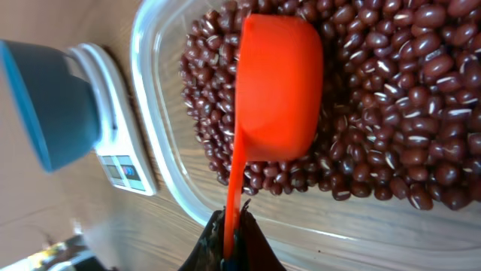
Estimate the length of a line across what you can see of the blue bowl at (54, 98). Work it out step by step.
Physical size: about 13.8 cm
Edge pixels: (34, 45), (77, 159)
Apparent size = sqrt((77 - 34)^2 + (159 - 45)^2) = 122 px
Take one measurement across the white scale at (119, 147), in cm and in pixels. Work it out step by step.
Physical size: about 21.2 cm
Edge pixels: (86, 43), (133, 191)
Apparent size = sqrt((133 - 86)^2 + (191 - 43)^2) = 155 px
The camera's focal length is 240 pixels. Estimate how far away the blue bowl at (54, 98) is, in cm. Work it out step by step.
Distance from the camera = focal length * physical size / apparent size = 240 * 13.8 / 122 = 27.1 cm
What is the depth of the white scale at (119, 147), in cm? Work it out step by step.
Distance from the camera = focal length * physical size / apparent size = 240 * 21.2 / 155 = 32.8 cm
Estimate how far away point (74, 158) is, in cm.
30.7
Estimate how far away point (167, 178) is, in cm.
30.9
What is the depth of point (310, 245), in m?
0.176
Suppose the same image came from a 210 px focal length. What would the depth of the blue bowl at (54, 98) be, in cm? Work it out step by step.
Distance from the camera = focal length * physical size / apparent size = 210 * 13.8 / 122 = 23.8 cm
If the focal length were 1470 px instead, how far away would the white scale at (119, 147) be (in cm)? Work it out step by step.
Distance from the camera = focal length * physical size / apparent size = 1470 * 21.2 / 155 = 201.1 cm
